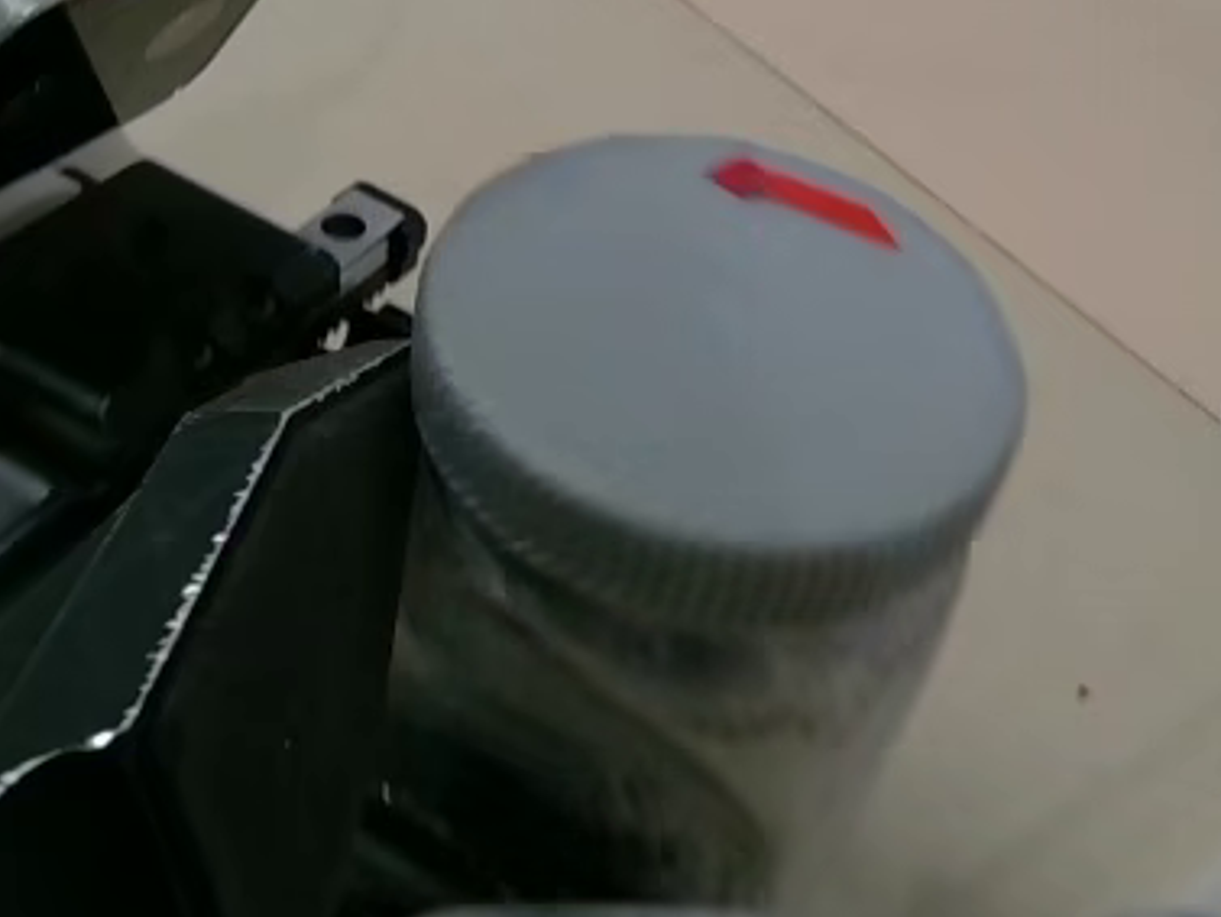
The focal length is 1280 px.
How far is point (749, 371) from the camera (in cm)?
9.5
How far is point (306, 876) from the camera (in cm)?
7.0
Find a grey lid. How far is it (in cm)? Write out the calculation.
Pixel: (717, 387)
Edge pixels: (422, 286), (1000, 478)
Size in the image = sqrt((1000 - 422)**2 + (478 - 286)**2) = 609 px
Actual size ~ 4.5 cm
Distance from the camera = focal length * actual size / size in the image = 1280 * 4.5 / 609 = 9.5 cm
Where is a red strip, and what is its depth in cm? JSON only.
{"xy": [740, 176], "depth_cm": 11.1}
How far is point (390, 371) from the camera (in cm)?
9.0
